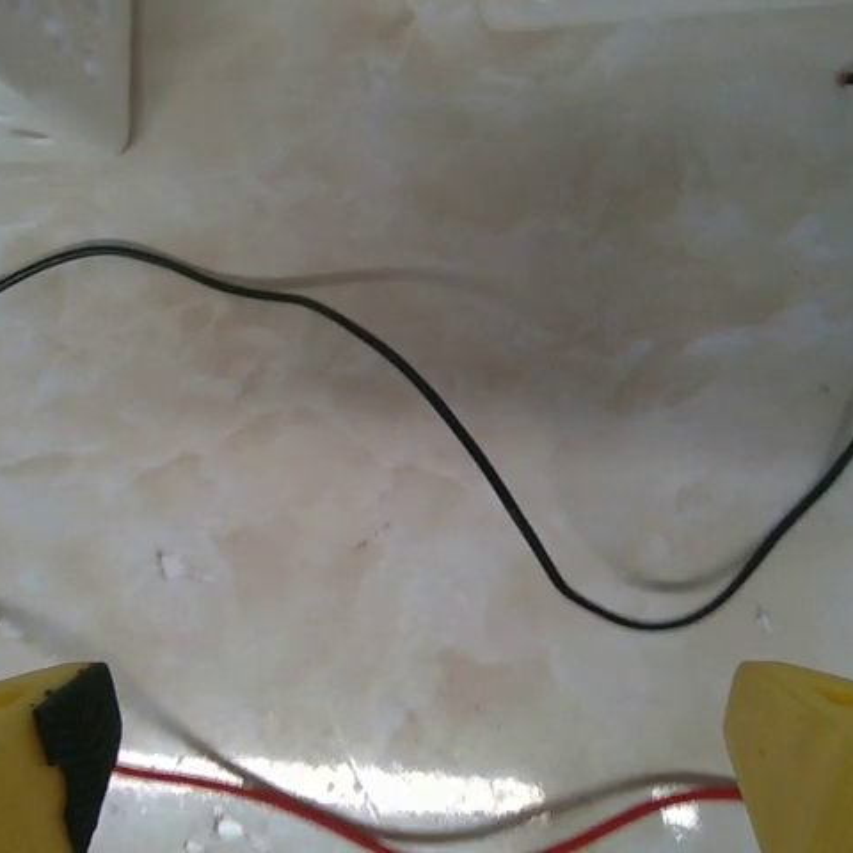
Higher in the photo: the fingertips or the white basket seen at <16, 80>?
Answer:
the white basket seen at <16, 80>
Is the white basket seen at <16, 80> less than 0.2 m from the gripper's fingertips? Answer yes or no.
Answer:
yes
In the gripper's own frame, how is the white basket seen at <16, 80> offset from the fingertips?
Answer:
left by 0.078 m, up by 0.076 m, forward by 0.082 m
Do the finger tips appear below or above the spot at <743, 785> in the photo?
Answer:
above
